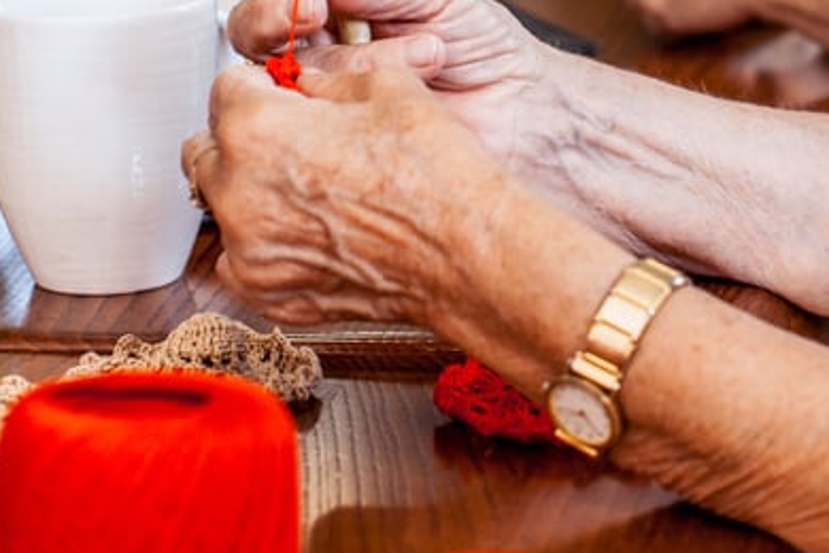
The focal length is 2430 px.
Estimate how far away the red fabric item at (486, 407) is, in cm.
89.6
